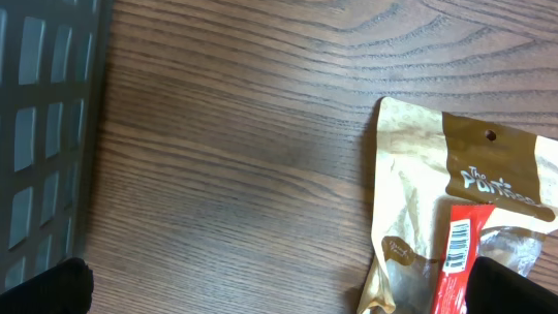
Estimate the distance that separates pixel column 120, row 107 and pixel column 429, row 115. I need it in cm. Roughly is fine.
I get 21 cm.

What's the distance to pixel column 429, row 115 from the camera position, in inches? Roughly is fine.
9 in or so.

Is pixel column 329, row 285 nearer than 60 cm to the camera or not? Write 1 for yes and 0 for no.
1

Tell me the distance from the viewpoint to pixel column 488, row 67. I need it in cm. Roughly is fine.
23 cm or so.

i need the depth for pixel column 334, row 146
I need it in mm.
239 mm or so.

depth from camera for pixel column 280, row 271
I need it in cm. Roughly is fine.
Approximately 26 cm.

